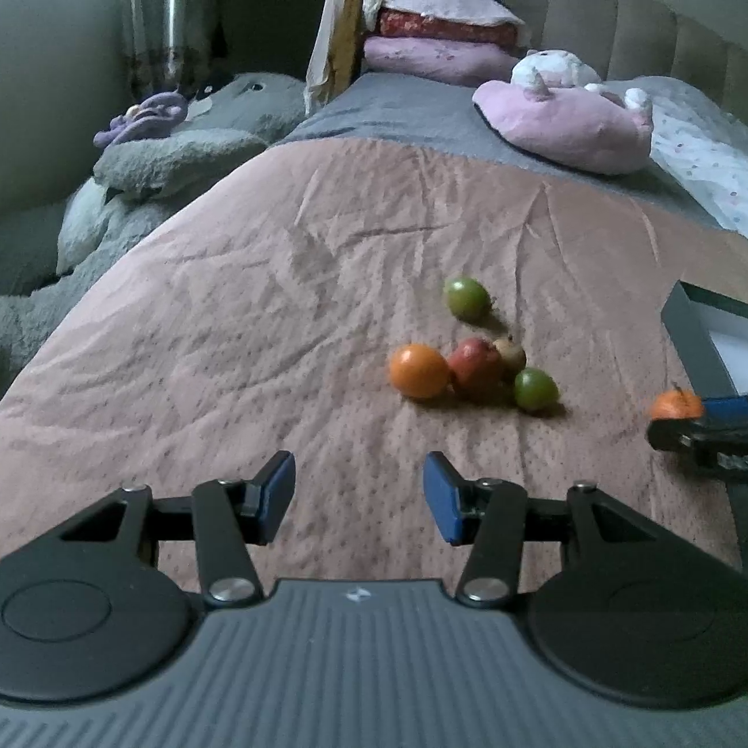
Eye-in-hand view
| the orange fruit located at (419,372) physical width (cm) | 3.6 |
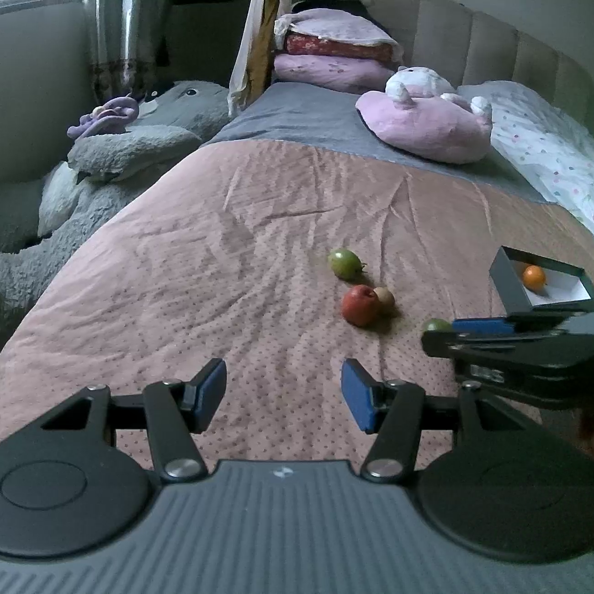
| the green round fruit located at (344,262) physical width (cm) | 2.9 |
